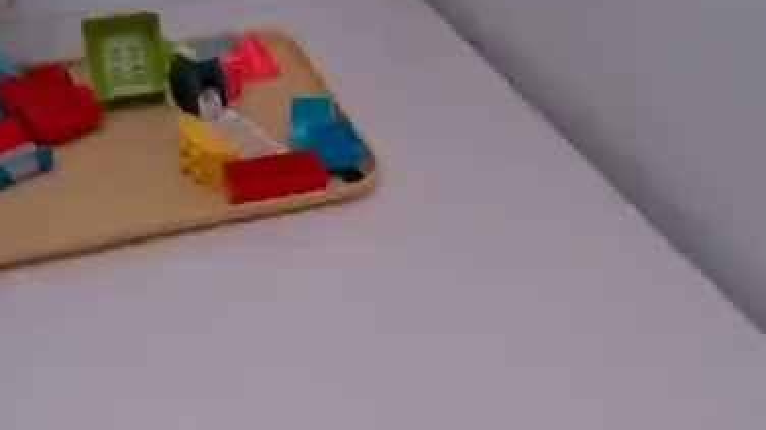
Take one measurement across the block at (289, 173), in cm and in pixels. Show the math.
Actual size ≈ 6.9 cm
Opposite edges: (224, 184), (325, 168)
Size in the image = √((325 − 224)² + (184 − 168)²) = 102 px
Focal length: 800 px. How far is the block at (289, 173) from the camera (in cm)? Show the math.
Distance from the camera = focal length × actual size / size in the image = 800 × 6.9 / 102 = 54.1 cm
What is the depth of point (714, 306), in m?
0.47
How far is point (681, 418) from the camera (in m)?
0.41
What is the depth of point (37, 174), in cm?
57.7
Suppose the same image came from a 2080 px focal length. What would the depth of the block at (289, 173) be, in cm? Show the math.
Distance from the camera = focal length × actual size / size in the image = 2080 × 6.9 / 102 = 140.7 cm
